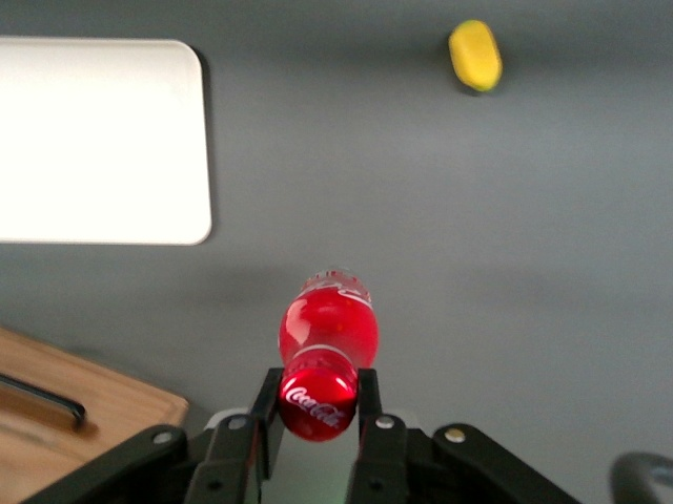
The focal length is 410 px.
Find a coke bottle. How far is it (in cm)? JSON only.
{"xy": [324, 362], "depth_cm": 13.7}
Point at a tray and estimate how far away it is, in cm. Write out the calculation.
Position in the image: (100, 140)
Endpoints: (106, 39), (106, 244)
Size in pixels = 244 − 39 = 205 px
Real size ≈ 27.1 cm
Depth = focal length × real size ÷ size in pixels = 410 × 27.1 ÷ 205 = 54.2 cm
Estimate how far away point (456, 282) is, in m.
0.59
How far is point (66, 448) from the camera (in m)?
0.51
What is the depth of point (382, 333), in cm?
60.6
